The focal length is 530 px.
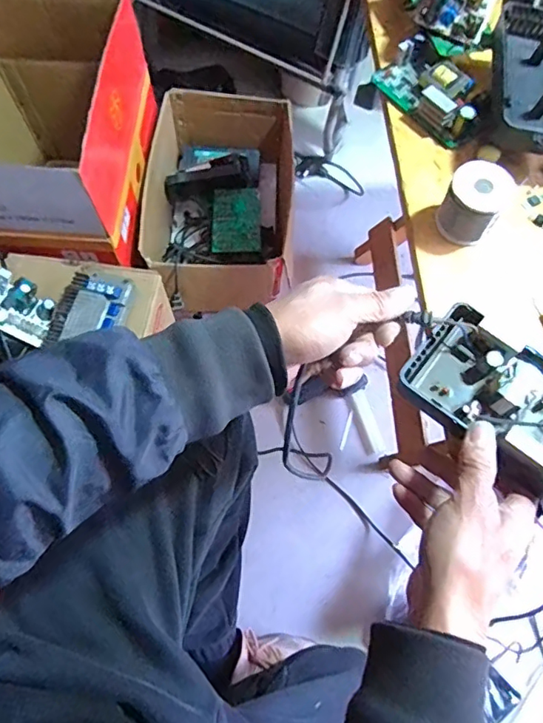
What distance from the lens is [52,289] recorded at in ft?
2.447

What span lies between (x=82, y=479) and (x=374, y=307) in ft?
0.770

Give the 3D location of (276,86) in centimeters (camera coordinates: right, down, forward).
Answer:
(1.1, -63.1, 120.6)

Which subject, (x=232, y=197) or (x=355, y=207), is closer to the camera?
(x=232, y=197)

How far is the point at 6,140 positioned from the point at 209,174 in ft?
1.355

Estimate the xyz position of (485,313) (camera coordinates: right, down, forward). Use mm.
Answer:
(191, -43, 468)

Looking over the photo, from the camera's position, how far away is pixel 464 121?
0.510 m

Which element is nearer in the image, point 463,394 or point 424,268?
point 463,394

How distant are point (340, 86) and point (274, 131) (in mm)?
178

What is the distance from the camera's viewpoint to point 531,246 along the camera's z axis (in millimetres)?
485

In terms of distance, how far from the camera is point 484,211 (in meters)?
0.444

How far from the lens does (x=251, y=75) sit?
1183mm

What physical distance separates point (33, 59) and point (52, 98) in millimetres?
86

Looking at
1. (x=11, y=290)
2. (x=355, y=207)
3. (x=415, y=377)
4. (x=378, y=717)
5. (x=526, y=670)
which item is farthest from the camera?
(x=355, y=207)

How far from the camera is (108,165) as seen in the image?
793 millimetres

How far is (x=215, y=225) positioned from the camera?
1.003 metres

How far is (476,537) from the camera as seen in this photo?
0.337m

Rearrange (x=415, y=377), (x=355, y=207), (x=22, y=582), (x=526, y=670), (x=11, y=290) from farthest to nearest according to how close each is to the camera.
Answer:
(x=355, y=207), (x=526, y=670), (x=11, y=290), (x=22, y=582), (x=415, y=377)

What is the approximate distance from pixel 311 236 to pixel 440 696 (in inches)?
40.13

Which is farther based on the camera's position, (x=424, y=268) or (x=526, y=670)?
(x=526, y=670)

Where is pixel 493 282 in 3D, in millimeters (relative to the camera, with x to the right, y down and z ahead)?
(201, -71, 477)

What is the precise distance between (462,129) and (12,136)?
0.923 m

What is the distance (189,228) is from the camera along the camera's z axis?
1078 mm
